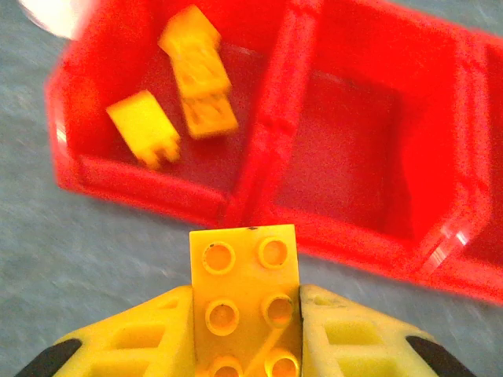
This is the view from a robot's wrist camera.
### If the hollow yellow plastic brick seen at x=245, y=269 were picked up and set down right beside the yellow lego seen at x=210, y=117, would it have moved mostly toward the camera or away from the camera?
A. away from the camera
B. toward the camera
A. away from the camera

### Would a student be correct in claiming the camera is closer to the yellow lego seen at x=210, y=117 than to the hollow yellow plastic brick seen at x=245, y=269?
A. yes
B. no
B. no

